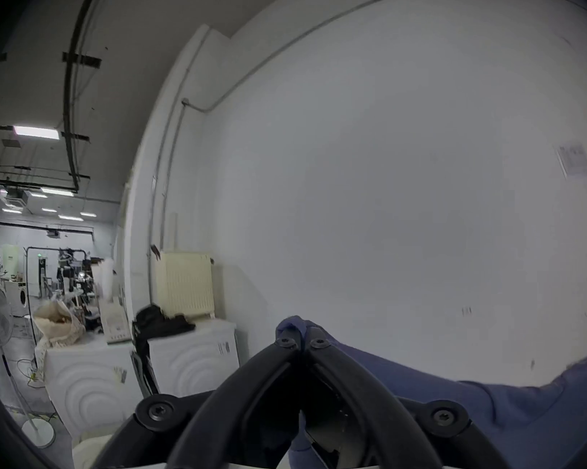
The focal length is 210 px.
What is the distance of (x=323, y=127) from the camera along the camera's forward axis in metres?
1.01

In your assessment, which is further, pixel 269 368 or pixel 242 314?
pixel 242 314

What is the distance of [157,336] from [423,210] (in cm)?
137.0

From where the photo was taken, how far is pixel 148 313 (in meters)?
1.00

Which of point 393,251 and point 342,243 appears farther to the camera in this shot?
point 342,243

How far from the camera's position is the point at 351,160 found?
0.90 m

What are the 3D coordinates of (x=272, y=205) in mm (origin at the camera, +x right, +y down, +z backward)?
(-123, -173, -1206)

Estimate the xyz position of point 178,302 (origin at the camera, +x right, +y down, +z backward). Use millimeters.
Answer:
(-753, 437, -1169)

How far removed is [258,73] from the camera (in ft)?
5.13

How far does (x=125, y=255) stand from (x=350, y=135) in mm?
2034

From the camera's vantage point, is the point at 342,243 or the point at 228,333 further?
the point at 228,333

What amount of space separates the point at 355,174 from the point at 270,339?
1.04m

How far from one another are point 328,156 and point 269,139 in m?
0.52

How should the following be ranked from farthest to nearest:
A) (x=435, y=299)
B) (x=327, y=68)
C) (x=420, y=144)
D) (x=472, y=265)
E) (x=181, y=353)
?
(x=327, y=68), (x=181, y=353), (x=420, y=144), (x=435, y=299), (x=472, y=265)

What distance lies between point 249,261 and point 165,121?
1907 mm

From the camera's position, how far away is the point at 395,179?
763 millimetres

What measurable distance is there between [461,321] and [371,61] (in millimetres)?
1358

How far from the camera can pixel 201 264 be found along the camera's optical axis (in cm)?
134.8

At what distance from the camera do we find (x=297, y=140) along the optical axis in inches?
44.22

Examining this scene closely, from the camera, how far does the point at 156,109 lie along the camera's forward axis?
171.5 centimetres

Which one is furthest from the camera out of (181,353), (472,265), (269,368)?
(181,353)

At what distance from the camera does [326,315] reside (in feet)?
3.02

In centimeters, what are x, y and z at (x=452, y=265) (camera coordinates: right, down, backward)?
(57.6, 11.1, -59.6)
